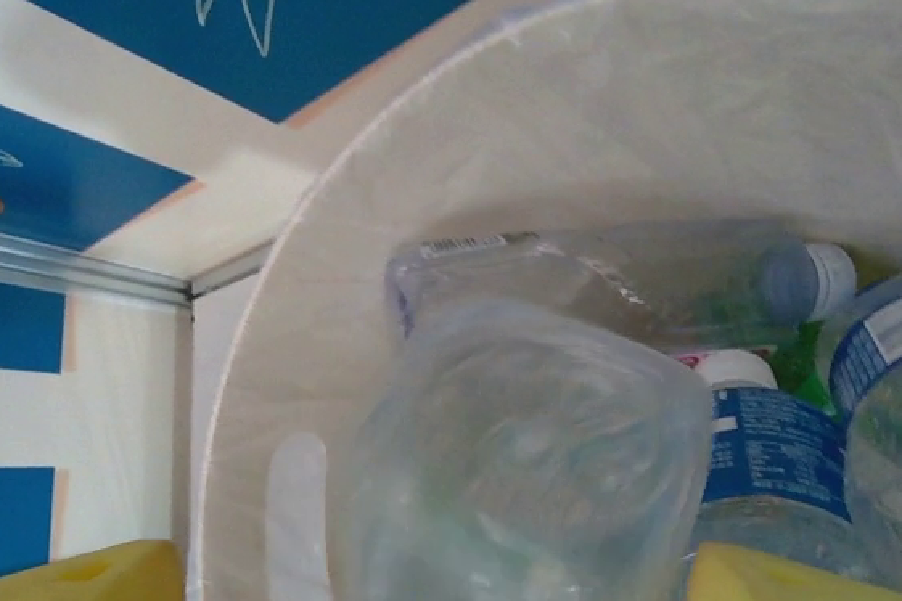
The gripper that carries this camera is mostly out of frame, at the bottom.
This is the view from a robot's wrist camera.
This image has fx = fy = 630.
end effector to the blue label at pixel (777,447) axial (centimetres):
7.8
the bottle at pixel (774,490) distance from fingertips (centimetres):
11.8
